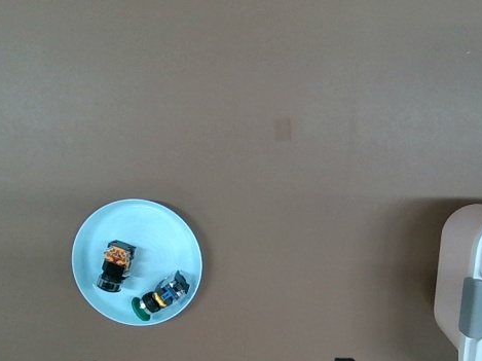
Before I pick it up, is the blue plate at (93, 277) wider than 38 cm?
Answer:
No
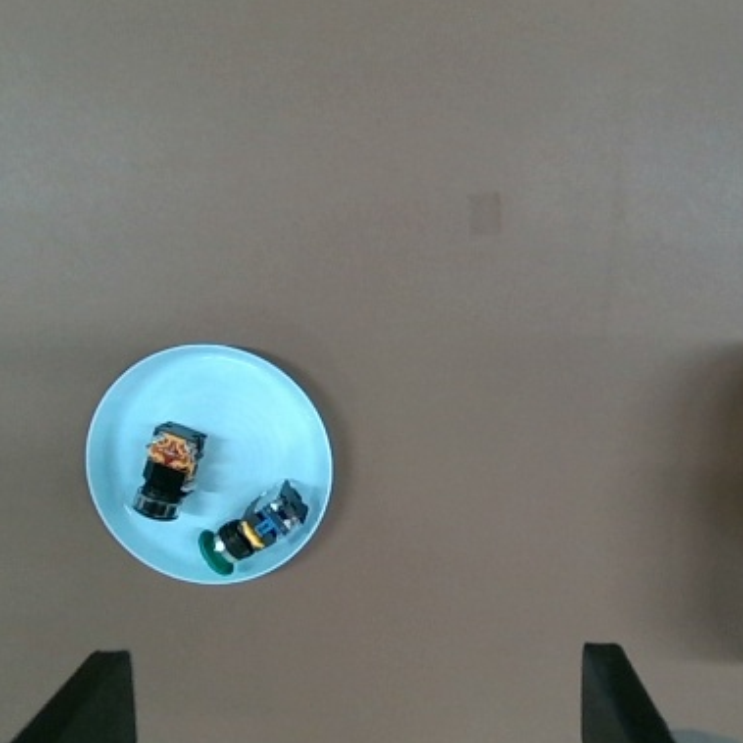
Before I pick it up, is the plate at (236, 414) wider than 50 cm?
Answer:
No
